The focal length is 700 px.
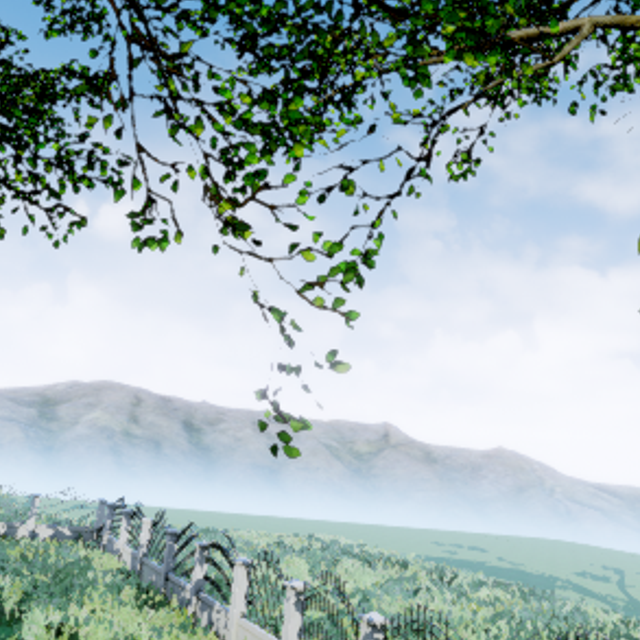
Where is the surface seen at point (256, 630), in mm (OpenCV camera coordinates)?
(-1647, 7360, 18131)

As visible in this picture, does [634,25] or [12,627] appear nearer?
[634,25]

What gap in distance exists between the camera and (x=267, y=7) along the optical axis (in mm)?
9836

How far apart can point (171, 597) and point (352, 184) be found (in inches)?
668

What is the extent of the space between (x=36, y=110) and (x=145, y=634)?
19142mm

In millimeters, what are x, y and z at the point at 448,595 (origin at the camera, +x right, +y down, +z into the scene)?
(5265, 11289, 31894)

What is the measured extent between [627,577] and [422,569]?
23.7 m

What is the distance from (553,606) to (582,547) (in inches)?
2251

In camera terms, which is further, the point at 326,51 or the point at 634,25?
the point at 326,51

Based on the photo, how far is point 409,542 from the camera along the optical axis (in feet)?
210

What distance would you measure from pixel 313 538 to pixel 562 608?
2085 centimetres

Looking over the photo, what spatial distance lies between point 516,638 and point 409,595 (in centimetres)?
980

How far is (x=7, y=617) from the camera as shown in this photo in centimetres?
1981

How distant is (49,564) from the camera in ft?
89.1

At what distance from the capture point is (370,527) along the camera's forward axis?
7749 cm

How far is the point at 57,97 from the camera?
25297 mm

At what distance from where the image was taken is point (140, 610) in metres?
22.5

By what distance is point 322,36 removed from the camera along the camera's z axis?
9.35 m

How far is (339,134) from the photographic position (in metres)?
13.6

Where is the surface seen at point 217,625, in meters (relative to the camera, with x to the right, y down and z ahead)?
(-2.93, 8.18, 20.33)
